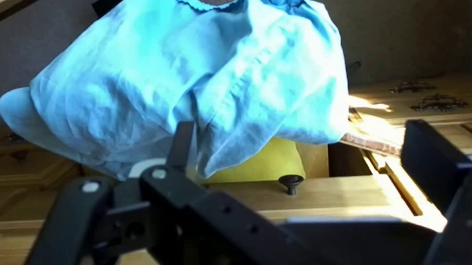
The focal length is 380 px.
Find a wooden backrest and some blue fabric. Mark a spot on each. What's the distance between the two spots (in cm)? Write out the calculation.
Wooden backrest: pixel (373, 143), depth ≈ 60.1 cm
Blue fabric: pixel (206, 80), depth ≈ 33.1 cm
Difference in the image plane ≈ 26.2 cm
Depth difference = 60.1 − 33.1 = 27.0 cm
Distance = √(difference in the image plane² + depth difference²) = √(26.2² + 27.0²) = 37.6 cm
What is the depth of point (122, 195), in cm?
11.3
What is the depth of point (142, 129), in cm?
32.0
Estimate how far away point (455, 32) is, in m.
1.10
